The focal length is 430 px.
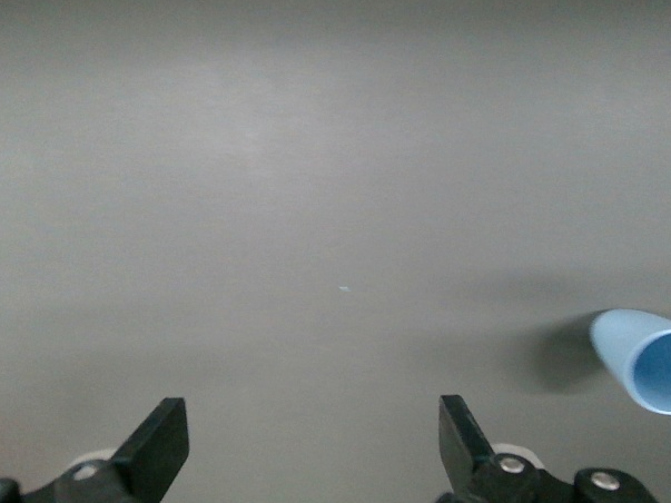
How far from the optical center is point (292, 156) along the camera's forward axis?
48.3cm

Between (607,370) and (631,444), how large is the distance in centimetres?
9.4

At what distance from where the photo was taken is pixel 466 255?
471 millimetres

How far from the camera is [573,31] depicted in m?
0.423

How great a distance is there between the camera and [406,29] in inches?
17.55

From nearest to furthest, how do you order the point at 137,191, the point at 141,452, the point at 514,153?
the point at 141,452, the point at 514,153, the point at 137,191

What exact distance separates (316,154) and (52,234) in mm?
351

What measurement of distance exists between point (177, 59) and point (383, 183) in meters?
0.268

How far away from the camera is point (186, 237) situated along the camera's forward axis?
517mm

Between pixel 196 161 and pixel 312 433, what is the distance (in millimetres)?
356

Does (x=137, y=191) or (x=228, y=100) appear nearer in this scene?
(x=228, y=100)

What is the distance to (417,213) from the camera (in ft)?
1.549

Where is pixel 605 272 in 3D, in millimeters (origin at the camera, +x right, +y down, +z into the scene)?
(289, 22, 452)

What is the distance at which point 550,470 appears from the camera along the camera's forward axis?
493mm

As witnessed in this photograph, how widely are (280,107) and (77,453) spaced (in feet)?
1.771

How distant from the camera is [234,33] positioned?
1.549 ft

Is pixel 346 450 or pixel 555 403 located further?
pixel 346 450

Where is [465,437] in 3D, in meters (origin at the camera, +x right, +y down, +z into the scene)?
(0.037, 0.052, 0.119)

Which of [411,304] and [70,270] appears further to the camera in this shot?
[70,270]

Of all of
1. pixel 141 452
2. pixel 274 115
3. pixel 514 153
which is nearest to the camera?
pixel 141 452

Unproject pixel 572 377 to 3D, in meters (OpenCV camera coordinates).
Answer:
(0.266, 0.142, 0.474)

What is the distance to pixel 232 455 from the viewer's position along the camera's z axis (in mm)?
553

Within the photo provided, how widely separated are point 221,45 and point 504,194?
0.347 metres
